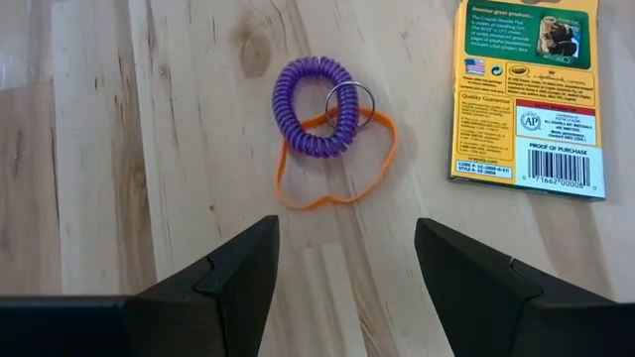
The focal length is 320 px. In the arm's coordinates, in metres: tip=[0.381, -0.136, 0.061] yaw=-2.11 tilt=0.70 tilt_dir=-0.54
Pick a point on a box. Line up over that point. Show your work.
Box: at (526, 122)
Going straight down, the gripper lands at: (341, 254)
Offset right in the picture ≈ 0.089 m
Offset up in the picture ≈ 0.060 m
Picture right, in the arm's axes = (cos(yaw), sin(yaw)) = (cos(-2.11), sin(-2.11)) = (-0.513, -0.858)
Picture up, in the arm's axes = (-sin(yaw), cos(yaw)) = (0.858, -0.513)
Move = offset right × picture right + offset up × picture up = 0.089 × (-0.513, -0.858) + 0.060 × (0.858, -0.513) = (0.006, -0.107) m
Target = tip + move = (0.381, -0.136) + (0.006, -0.107) = (0.387, -0.243) m
Distance to move = √(0.006² + (-0.107)²) = 0.107 m
Lined up already (within 0.02 m)? 0.107 ≥ 0.02, so no
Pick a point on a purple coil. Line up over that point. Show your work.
Purple coil: at (312, 67)
Going straight down, the gripper lands at: (341, 254)
Offset right in the picture ≈ -0.014 m
Offset up in the picture ≈ 0.092 m
Picture right, in the arm's axes = (cos(yaw), sin(yaw)) = (cos(-2.11), sin(-2.11)) = (-0.513, -0.858)
Picture up, in the arm's axes = (-sin(yaw), cos(yaw)) = (0.858, -0.513)
Move = offset right × picture right + offset up × picture up = -0.014 × (-0.513, -0.858) + 0.092 × (0.858, -0.513) = (0.086, -0.035) m
Target = tip + move = (0.381, -0.136) + (0.086, -0.035) = (0.467, -0.171) m
Distance to move = √(0.086² + (-0.035)²) = 0.093 m
Lined up already (within 0.02 m)? 0.093 ≥ 0.02, so no
